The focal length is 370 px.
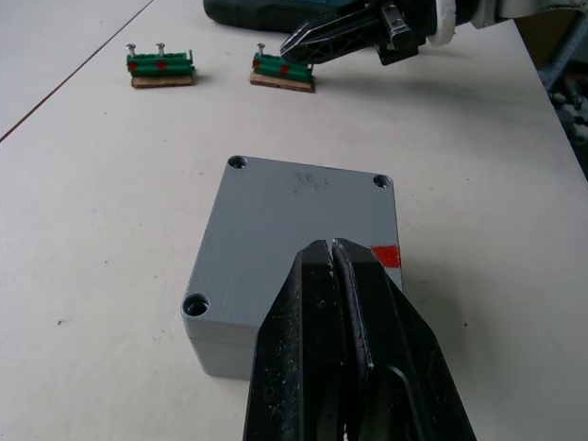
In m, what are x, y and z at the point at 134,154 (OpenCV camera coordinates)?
(-0.102, -0.042, 0.237)

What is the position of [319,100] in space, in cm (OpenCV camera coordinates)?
(2.0, -9.3, 28.7)

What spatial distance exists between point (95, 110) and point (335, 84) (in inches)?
7.16

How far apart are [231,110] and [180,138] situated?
46mm

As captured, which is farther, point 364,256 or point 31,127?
point 31,127

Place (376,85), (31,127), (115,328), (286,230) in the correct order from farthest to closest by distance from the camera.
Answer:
1. (376,85)
2. (31,127)
3. (115,328)
4. (286,230)

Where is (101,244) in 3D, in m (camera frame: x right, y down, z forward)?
(-0.101, 0.012, 0.194)

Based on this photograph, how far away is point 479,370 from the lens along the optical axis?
167 mm

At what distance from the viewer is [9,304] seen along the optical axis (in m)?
0.170

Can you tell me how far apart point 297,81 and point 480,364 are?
0.757 ft

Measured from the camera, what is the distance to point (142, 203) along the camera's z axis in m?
0.212

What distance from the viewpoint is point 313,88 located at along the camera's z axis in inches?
11.59

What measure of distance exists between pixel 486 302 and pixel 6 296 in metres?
0.234

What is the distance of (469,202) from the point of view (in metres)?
0.233

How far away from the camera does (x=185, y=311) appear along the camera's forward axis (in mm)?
117

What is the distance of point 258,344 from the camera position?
0.208ft

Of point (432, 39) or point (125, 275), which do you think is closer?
point (125, 275)

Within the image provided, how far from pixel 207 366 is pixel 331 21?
0.232m

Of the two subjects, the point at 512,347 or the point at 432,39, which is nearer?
the point at 512,347

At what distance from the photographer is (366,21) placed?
0.248 meters

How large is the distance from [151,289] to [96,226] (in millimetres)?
52

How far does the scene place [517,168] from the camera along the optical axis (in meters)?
0.259

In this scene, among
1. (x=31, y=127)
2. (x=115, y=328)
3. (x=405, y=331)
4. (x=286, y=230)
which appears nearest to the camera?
(x=405, y=331)
